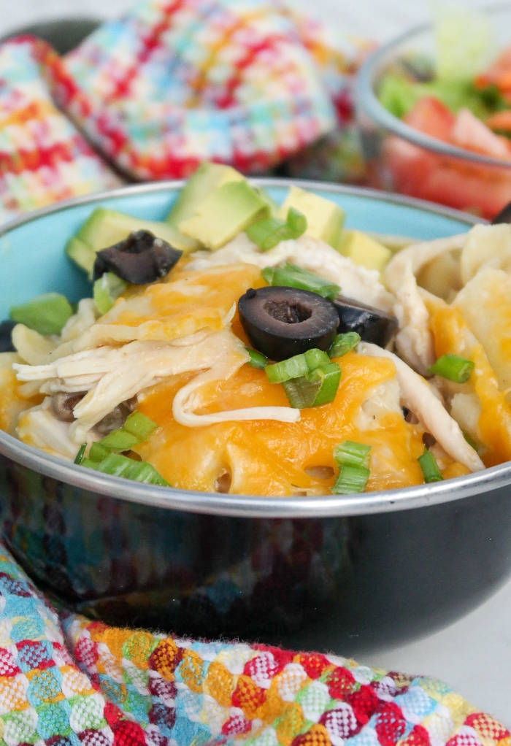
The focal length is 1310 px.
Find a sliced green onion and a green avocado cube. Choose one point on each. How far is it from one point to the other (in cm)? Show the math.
Sliced green onion: pixel (127, 469), depth ≈ 27.7 cm
Green avocado cube: pixel (114, 233), depth ≈ 36.5 cm
Offset in the image plane ≈ 6.1 cm
Depth offset = 36.5 - 27.7 = 8.8 cm
Distance = sqrt(offset in the image plane^2 + depth offset^2) = sqrt(6.1^2 + 8.8^2) = 10.7 cm
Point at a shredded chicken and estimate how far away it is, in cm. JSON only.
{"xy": [145, 371], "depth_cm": 29.5}
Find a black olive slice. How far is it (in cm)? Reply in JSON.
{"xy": [287, 320], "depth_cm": 29.8}
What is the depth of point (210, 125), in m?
0.458
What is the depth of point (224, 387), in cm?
29.2
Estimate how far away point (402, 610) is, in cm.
28.1
